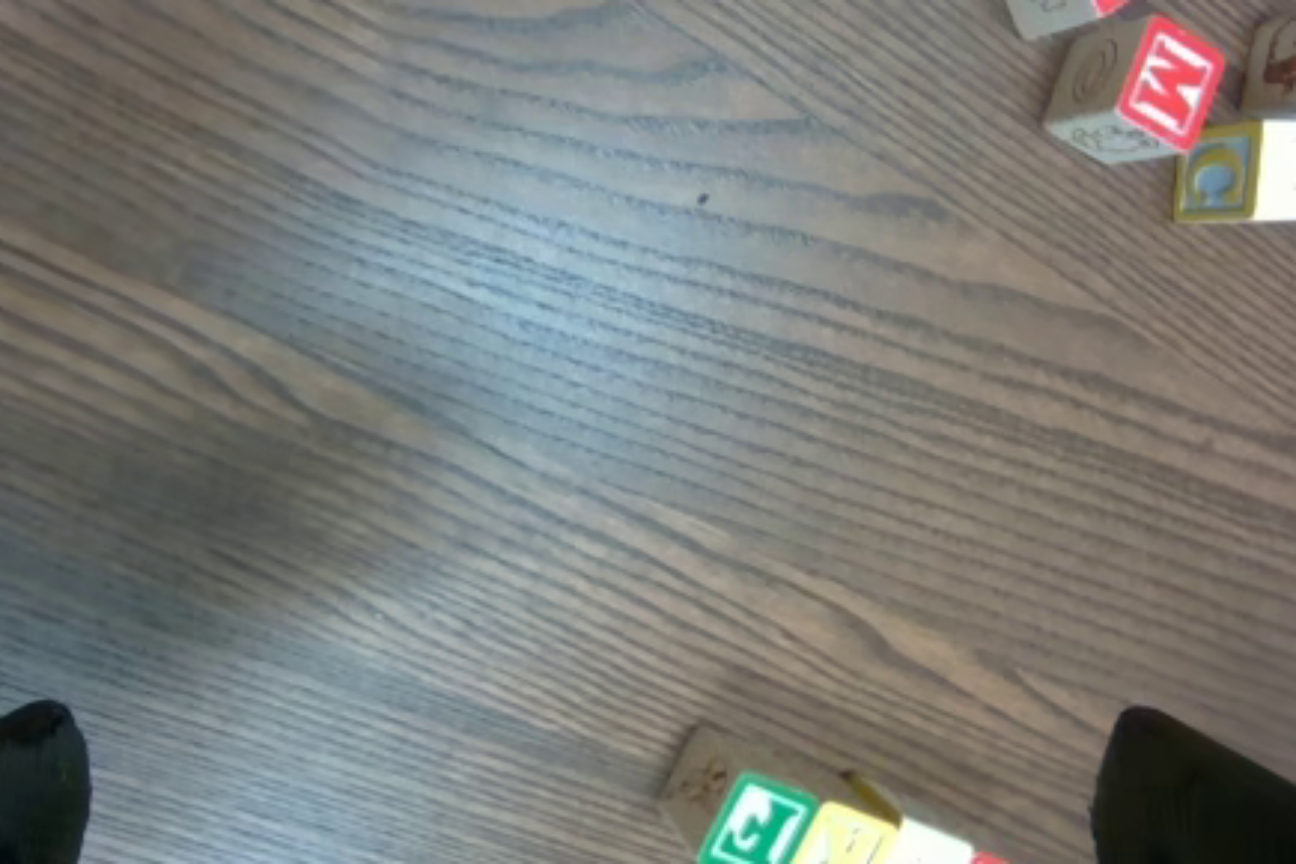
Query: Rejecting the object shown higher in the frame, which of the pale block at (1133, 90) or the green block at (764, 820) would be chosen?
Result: the green block
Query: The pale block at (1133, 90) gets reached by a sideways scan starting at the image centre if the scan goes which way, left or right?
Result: right
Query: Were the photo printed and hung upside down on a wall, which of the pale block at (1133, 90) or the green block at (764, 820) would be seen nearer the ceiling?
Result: the green block
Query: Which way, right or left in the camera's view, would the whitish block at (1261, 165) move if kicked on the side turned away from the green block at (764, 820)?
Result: left
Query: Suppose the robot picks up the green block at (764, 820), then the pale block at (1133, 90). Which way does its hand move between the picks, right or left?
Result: right
